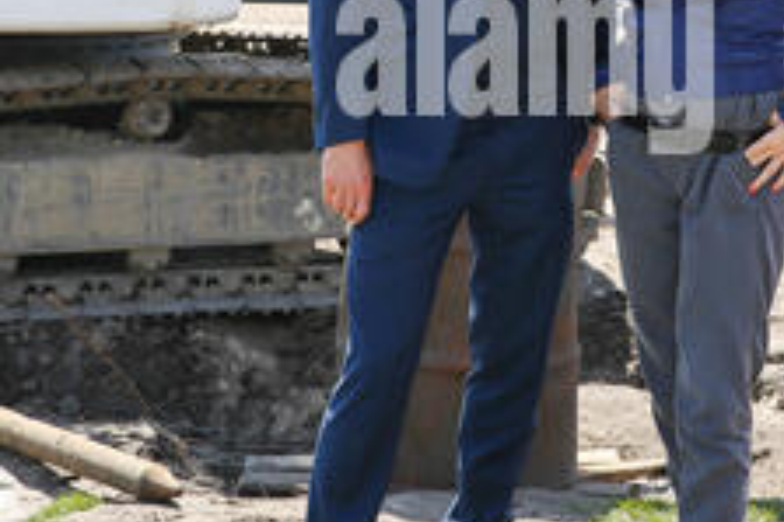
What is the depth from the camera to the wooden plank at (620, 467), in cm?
637.3
